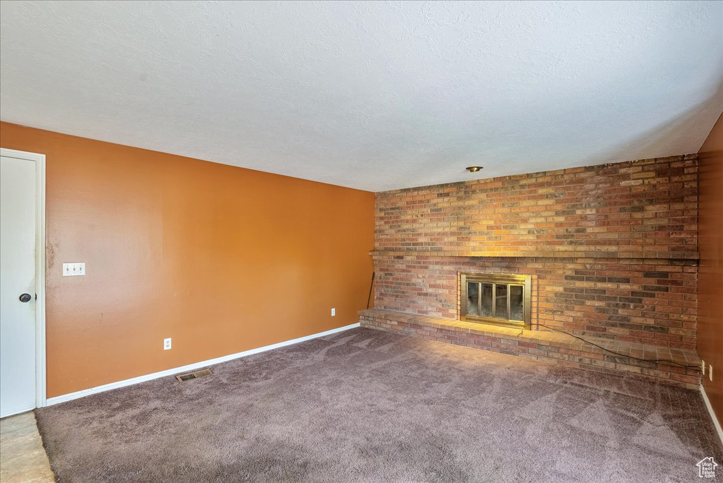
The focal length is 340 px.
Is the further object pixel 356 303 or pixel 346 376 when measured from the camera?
pixel 356 303

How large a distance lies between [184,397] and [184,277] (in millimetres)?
1201

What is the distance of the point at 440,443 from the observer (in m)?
2.28

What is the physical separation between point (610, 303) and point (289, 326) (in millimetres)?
3867

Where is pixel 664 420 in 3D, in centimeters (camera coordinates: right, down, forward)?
(230, 136, 257)

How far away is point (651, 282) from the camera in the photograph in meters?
3.62

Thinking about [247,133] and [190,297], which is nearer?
[247,133]

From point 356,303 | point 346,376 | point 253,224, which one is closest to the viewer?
point 346,376

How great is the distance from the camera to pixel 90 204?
2.99 meters

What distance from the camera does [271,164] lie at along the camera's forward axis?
3.88 meters

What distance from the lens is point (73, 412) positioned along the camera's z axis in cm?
268

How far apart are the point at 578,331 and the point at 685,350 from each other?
36.5 inches

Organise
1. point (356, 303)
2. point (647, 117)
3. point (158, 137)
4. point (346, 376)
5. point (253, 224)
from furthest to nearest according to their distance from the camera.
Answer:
point (356, 303)
point (253, 224)
point (346, 376)
point (158, 137)
point (647, 117)

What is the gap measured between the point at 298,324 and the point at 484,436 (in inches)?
113

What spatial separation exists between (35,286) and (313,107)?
267 cm

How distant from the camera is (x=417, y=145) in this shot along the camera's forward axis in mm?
3127

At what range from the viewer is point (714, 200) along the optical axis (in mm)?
2674

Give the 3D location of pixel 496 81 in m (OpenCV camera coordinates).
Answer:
(0.76, -0.91, 1.92)

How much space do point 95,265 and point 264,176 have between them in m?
1.98

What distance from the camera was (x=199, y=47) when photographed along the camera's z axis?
1601 mm

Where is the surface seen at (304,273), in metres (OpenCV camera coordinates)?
(-0.79, 0.44, 4.73)

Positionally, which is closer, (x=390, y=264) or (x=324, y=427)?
(x=324, y=427)

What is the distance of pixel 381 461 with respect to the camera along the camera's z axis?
209 cm
